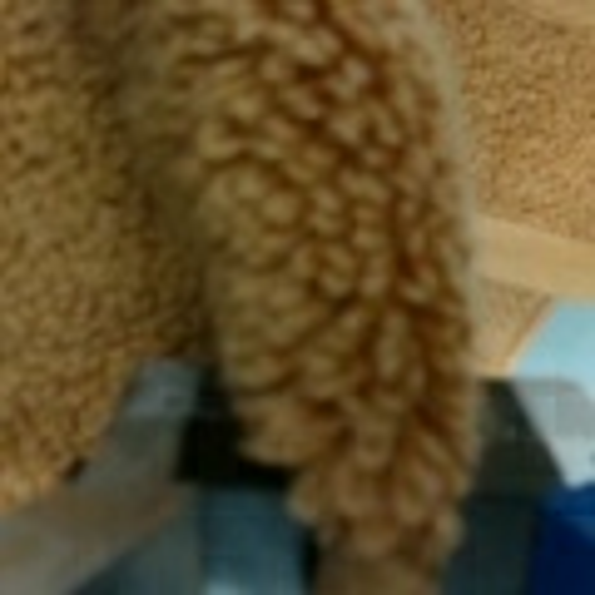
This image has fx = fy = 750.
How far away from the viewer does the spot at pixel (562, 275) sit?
19.7 cm
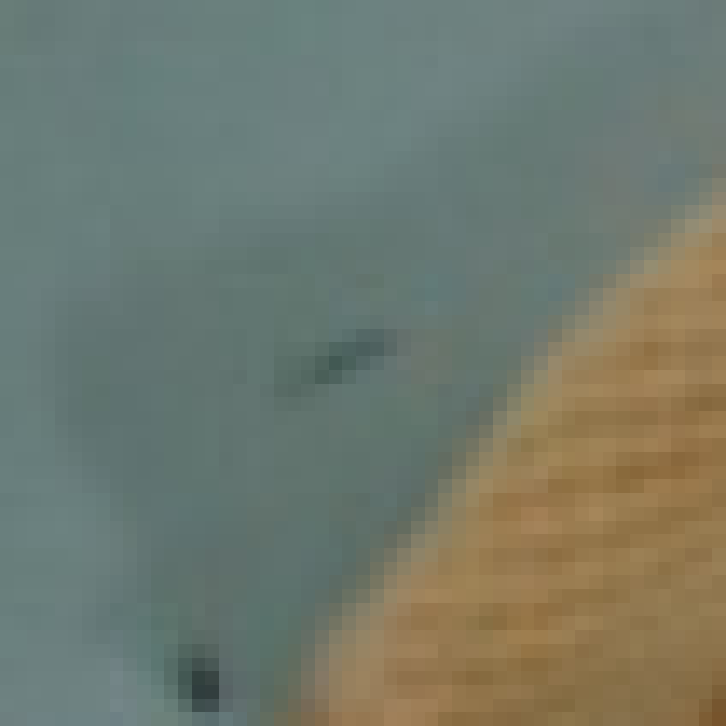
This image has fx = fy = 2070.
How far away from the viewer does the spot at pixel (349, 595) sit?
6.5 cm
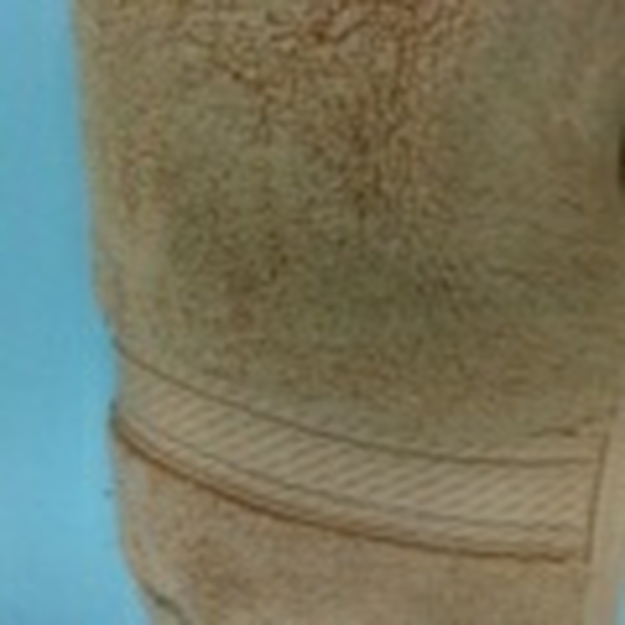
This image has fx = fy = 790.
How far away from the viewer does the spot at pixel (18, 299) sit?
24.5 cm
